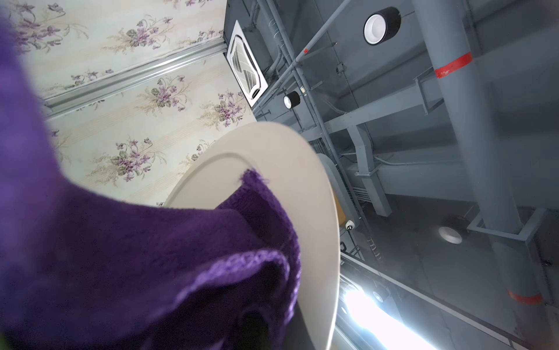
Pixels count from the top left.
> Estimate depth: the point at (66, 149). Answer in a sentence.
I'd say 57.5cm.
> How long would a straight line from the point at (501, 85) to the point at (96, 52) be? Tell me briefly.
Best guess: 254.8cm.
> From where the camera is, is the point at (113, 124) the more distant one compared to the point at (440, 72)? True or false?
false
